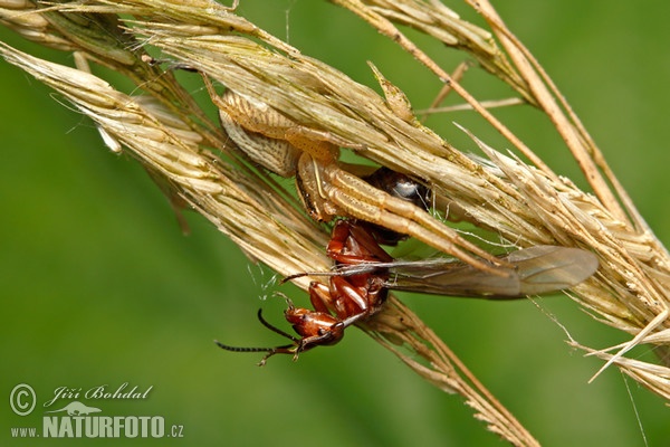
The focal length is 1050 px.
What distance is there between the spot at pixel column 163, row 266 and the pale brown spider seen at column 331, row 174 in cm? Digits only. 1.2
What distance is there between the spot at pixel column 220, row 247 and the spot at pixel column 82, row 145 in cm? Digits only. 0.8
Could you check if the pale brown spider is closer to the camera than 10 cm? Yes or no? yes
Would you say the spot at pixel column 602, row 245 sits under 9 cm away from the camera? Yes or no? yes
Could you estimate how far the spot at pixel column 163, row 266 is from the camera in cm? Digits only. 5.0
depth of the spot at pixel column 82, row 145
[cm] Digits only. 4.9
